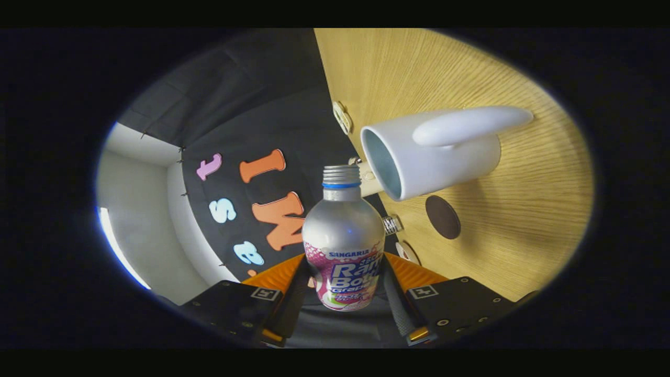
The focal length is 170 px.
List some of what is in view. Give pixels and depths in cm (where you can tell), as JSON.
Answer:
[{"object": "small silver cap", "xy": [391, 224]}, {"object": "white cup", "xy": [435, 157], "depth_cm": 7.5}, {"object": "dark round coaster", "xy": [443, 215], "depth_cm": 19.2}, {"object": "desk", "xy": [523, 209]}, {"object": "pale cylinder", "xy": [369, 180], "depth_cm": 37.2}]

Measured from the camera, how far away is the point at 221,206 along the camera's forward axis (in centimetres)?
85.5

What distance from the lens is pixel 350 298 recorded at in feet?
0.38

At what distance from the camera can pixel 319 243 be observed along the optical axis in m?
0.10

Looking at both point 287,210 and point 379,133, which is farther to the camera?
point 287,210

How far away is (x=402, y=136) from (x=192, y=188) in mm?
1257

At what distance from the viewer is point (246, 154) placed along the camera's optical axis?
78.1 centimetres

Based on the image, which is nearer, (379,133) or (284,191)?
(379,133)

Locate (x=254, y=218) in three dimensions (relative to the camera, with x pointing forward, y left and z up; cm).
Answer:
(86.6, 46.8, -14.4)

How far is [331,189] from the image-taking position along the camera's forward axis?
11.2 centimetres

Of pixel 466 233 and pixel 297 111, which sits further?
pixel 297 111

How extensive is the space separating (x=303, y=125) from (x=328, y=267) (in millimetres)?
790

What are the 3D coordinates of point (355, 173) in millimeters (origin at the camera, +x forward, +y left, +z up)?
(112, -11, 17)

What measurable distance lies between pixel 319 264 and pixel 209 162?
105.4cm

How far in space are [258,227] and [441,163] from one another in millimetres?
969

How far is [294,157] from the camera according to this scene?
2.585 feet

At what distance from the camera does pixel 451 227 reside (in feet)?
0.60

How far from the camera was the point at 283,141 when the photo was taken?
2.517 ft
